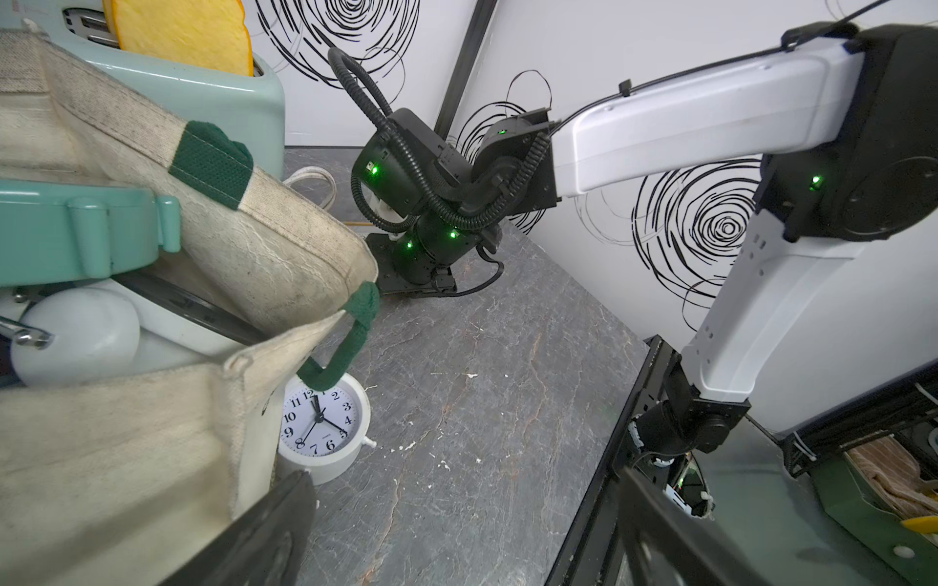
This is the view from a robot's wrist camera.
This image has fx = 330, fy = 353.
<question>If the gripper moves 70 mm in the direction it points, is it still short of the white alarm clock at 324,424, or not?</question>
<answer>Yes.</answer>
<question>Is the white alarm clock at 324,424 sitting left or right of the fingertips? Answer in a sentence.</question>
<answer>The side of the gripper that the white alarm clock at 324,424 is on is the left.</answer>
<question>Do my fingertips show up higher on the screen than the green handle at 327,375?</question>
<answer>No.</answer>
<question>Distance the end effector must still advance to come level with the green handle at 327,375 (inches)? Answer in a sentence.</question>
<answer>Looking down the gripper's axis, the fingertips are behind the green handle at 327,375 by 4.1 in.</answer>
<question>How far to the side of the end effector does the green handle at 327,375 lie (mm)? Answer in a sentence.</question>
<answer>Taken left-right from the claw, the green handle at 327,375 is located 88 mm left.</answer>
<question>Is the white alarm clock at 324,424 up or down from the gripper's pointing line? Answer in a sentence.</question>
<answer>For pointing at the white alarm clock at 324,424, the required vertical shift in the gripper's frame is down.</answer>
